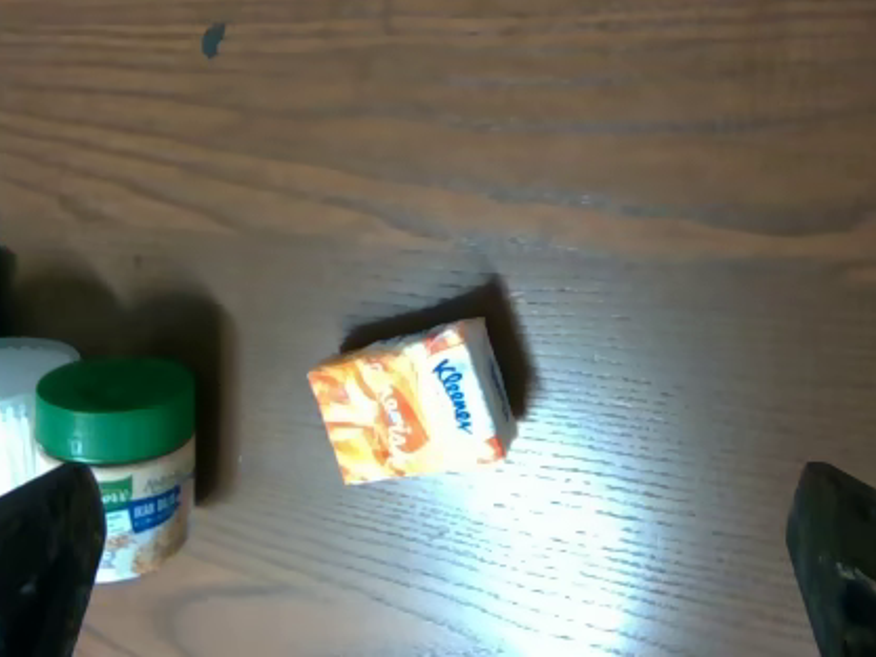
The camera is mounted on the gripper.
1. The orange packet near <412, 401> sideways from the fingers: how far? Give it in m. Round it.
Left 0.01 m
2. Measure the gap from the fingertips to the green lid near <114, 416>.
(1) 0.14 m
(2) 0.23 m
(3) 0.59 m
(4) 0.36 m
2
3. How much farther forward along the gripper's axis is the orange packet near <412, 401> than the fingertips?
(1) 0.30 m
(2) 0.07 m
(3) 0.14 m
(4) 0.64 m
3
